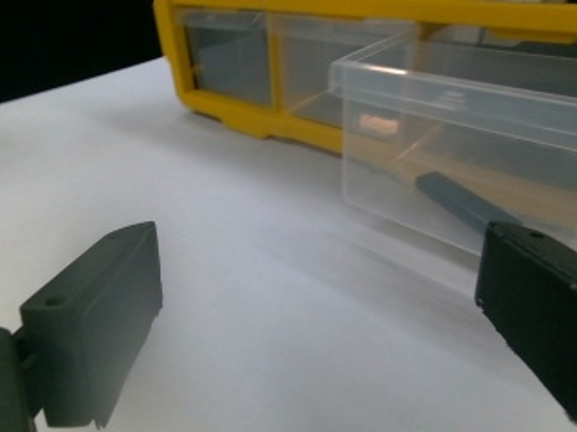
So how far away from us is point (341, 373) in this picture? 16.5 cm.
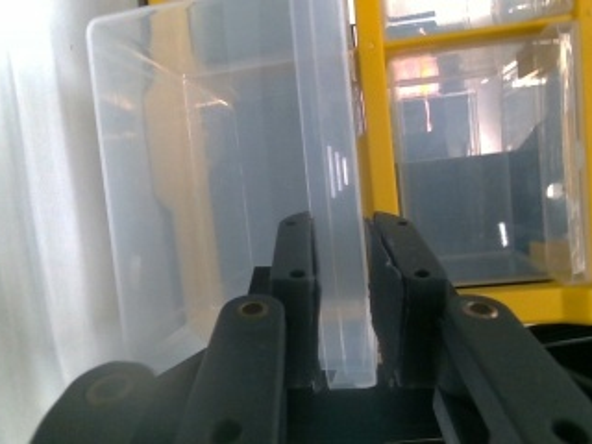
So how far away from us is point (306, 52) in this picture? 8.3 cm.
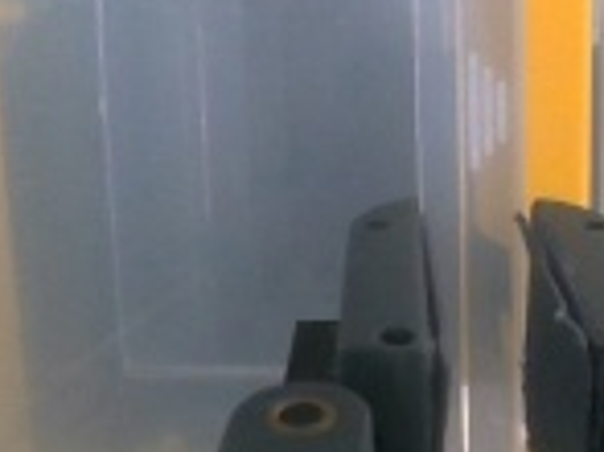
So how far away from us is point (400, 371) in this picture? 7.4 cm.
